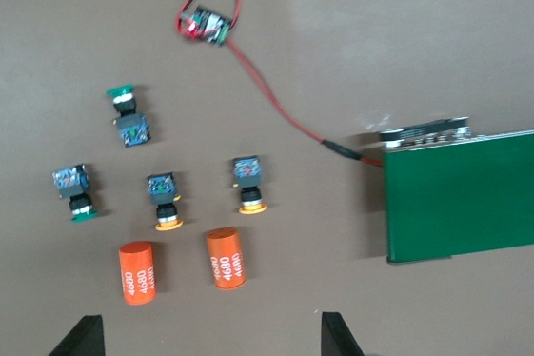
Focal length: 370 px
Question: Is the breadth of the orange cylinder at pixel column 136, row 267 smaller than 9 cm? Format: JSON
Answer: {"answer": true}

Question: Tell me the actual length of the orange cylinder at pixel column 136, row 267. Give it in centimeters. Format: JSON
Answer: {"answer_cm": 8.8}

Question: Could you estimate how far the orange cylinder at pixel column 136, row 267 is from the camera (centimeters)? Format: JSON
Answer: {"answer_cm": 51.8}

